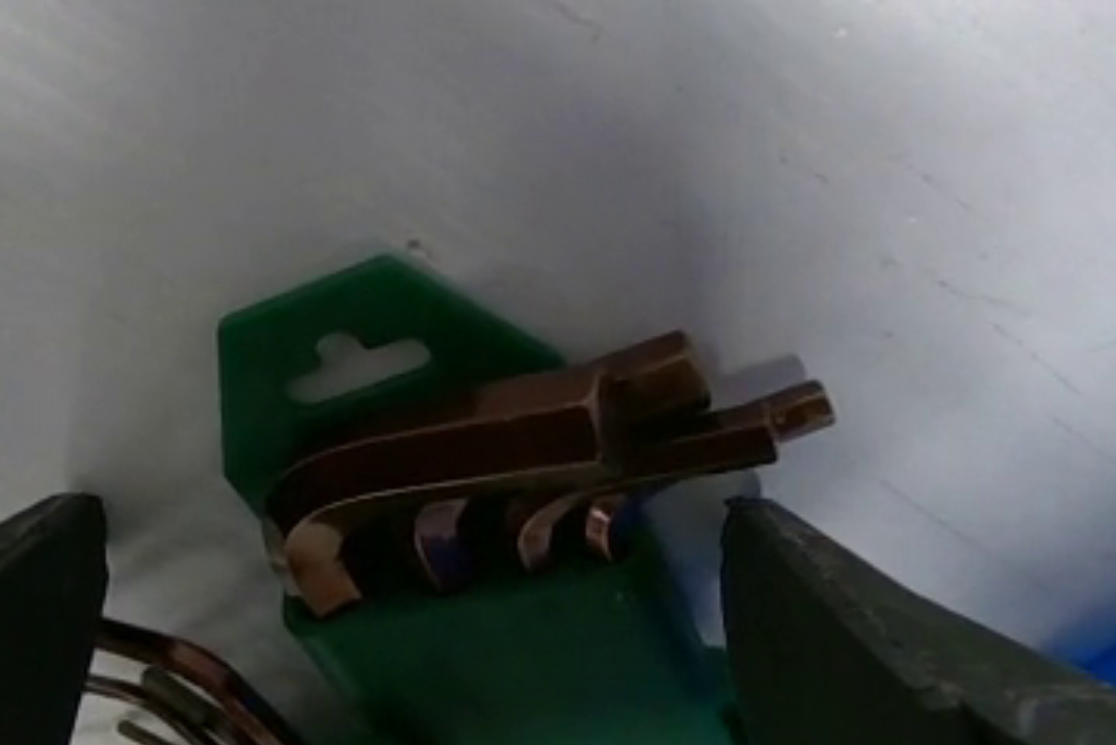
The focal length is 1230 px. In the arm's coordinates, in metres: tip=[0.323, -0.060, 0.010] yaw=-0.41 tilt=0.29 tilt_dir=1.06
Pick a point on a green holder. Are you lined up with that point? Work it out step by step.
Green holder: at (553, 702)
Spot straight below the gripper: (406, 523)
Gap right in the picture ≈ 0.018 m
Gap up in the picture ≈ -0.019 m
Picture right, in the arm's axes = (cos(yaw), sin(yaw)) = (cos(-0.41), sin(-0.41)) = (0.917, -0.399)
Picture up, in the arm's axes = (-sin(yaw), cos(yaw)) = (0.399, 0.917)
Move = gap right × picture right + gap up × picture up = 0.018 × (0.917, -0.399) + (-0.019) × (0.399, 0.917) = (0.009, -0.025) m
Target = tip + move = (0.323, -0.060) + (0.009, -0.025) = (0.332, -0.085) m
Distance to move = √(0.009² + (-0.025)²) = 0.027 m
Lined up (within 0.02 m)? 0.027 ≥ 0.02, so no
